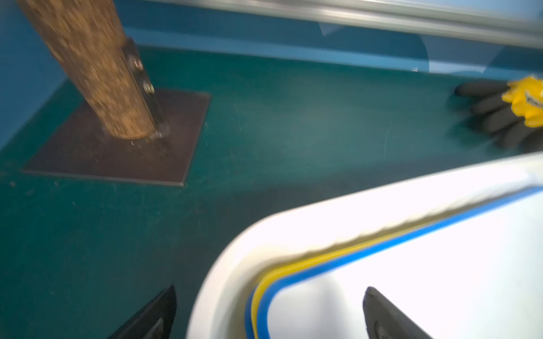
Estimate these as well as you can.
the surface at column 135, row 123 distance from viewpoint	185 millimetres
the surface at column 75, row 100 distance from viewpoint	224 millimetres
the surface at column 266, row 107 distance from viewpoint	253 millimetres
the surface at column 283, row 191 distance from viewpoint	188 millimetres
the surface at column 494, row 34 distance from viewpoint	311 millimetres
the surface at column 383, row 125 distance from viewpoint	256 millimetres
